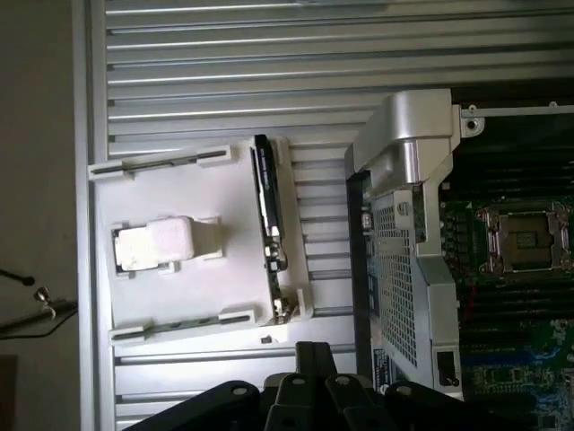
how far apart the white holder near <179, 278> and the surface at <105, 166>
Best guess: 13.5 cm.
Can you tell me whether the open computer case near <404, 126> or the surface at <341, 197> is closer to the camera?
Looks like the open computer case near <404, 126>.
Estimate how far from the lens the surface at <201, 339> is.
I'd estimate 37.2 cm.
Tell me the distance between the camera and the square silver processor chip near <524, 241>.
It's about 36.1 cm away.
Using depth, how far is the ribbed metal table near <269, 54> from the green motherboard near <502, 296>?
Straight line: 35.6 cm.
